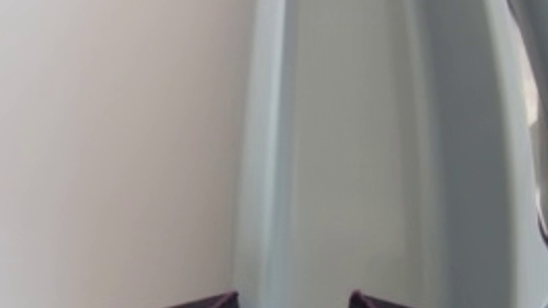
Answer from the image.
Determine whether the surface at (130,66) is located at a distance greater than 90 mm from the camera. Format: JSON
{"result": true}
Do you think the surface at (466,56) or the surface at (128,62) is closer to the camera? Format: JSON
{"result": "surface at (466,56)"}
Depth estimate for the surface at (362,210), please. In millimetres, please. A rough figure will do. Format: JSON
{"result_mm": 170}
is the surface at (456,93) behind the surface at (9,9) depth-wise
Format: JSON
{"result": false}
